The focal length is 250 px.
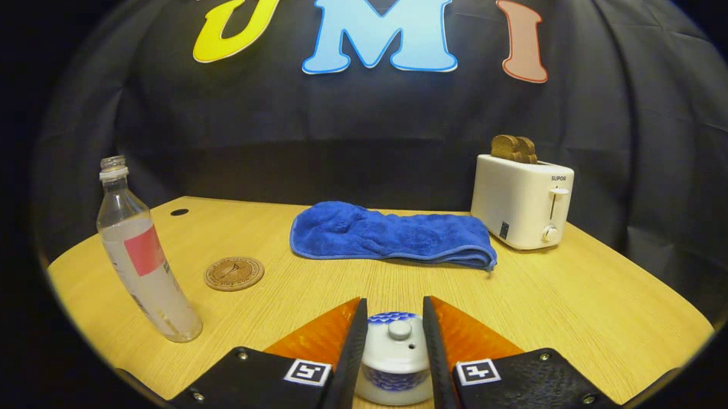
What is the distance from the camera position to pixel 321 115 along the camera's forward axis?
52.5cm

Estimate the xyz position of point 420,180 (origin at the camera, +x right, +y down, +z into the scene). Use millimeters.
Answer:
(133, -65, 558)

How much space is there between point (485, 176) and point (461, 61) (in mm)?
323

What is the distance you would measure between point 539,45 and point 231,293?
90.9cm

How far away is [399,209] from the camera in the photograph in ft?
1.933

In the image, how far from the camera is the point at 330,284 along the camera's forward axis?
29.7 centimetres

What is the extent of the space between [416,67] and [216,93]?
1.769 feet

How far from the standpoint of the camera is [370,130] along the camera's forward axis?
52.8cm

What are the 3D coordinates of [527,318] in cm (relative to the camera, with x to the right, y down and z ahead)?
(17.5, 14.8, 19.6)

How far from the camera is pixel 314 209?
45.4 centimetres

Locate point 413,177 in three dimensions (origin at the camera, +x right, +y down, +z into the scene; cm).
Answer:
(11.6, -7.1, 55.7)

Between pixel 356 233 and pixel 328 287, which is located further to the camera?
pixel 356 233

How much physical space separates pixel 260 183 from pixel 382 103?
38.0 cm

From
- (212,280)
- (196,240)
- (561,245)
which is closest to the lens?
(212,280)

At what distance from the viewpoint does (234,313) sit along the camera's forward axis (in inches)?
8.76

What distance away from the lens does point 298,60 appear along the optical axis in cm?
48.1

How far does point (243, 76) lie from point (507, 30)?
2.349 ft

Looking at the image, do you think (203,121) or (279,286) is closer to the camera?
(279,286)

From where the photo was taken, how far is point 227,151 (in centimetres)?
57.8

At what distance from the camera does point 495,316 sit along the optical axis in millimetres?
214

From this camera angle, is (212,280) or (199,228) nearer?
(212,280)

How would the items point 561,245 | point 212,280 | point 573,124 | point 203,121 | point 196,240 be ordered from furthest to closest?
point 203,121, point 573,124, point 196,240, point 561,245, point 212,280

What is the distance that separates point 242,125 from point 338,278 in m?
0.503
